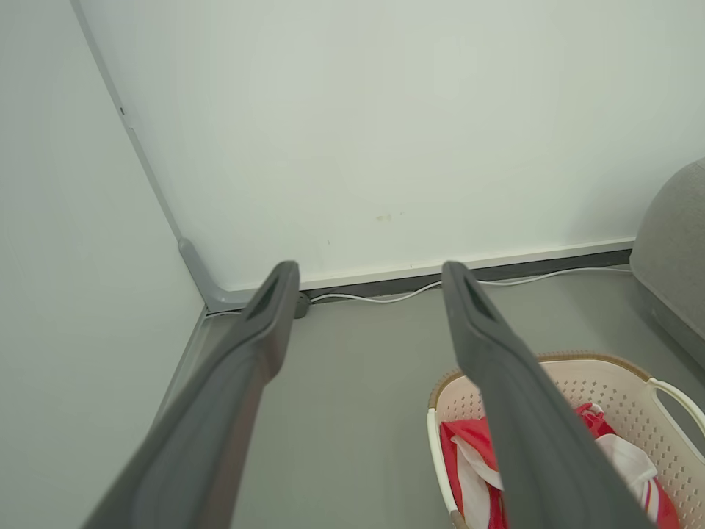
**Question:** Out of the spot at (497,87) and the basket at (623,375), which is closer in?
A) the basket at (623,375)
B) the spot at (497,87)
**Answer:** A

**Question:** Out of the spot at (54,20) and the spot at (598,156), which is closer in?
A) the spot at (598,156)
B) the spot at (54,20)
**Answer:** B

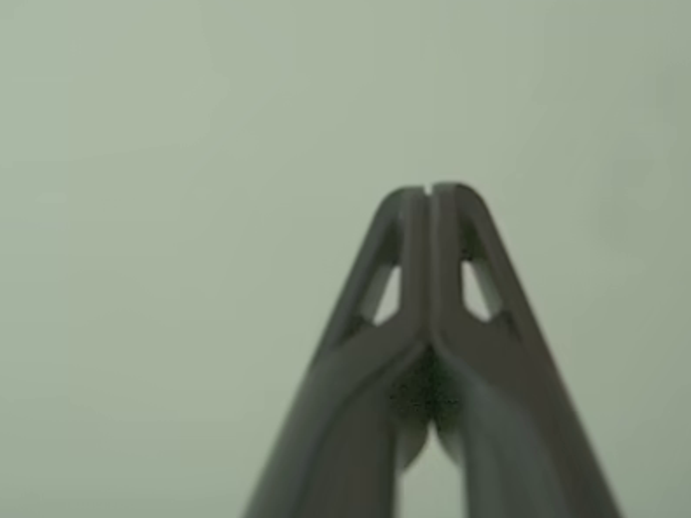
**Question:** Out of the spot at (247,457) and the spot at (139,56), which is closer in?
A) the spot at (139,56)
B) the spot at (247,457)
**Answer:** A

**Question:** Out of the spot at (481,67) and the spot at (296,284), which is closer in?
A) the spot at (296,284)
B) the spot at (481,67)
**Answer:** B

